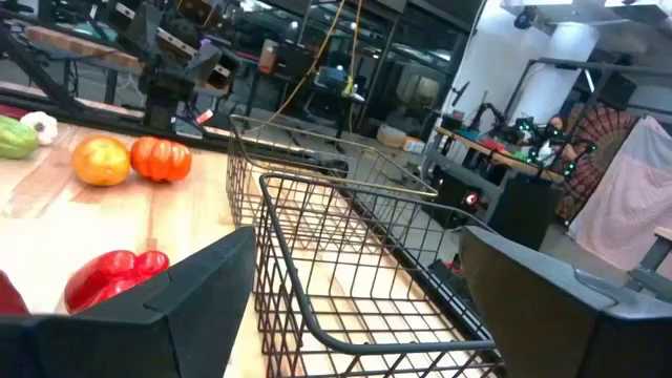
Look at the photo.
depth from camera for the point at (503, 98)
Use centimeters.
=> about 533.3 cm
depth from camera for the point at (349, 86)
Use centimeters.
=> about 445.7 cm
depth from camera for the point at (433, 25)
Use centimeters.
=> about 507.2 cm
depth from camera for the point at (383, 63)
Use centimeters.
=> about 501.9 cm
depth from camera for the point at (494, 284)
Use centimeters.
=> about 8.8 cm
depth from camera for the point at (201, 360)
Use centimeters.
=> about 7.1 cm
